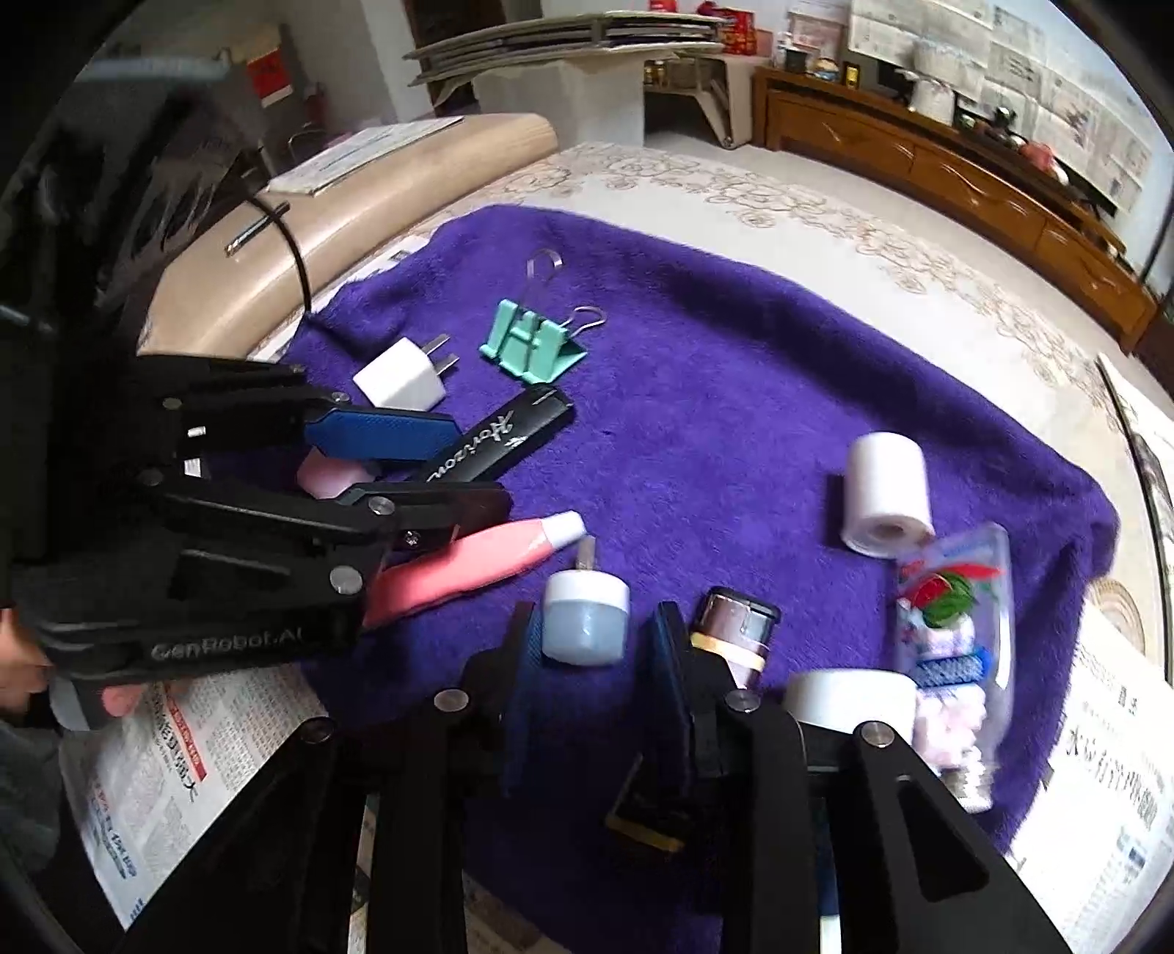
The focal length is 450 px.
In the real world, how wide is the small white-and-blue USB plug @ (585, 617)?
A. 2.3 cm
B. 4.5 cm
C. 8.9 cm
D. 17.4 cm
A
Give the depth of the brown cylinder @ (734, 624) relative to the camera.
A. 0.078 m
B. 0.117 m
B
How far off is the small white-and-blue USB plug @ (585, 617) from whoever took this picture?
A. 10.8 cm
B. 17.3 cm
A
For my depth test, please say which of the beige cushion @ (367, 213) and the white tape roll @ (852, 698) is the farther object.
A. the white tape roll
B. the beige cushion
B
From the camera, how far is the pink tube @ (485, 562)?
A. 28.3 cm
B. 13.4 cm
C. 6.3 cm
B
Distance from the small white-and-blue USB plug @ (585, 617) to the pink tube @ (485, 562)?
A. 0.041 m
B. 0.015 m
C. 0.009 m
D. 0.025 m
A
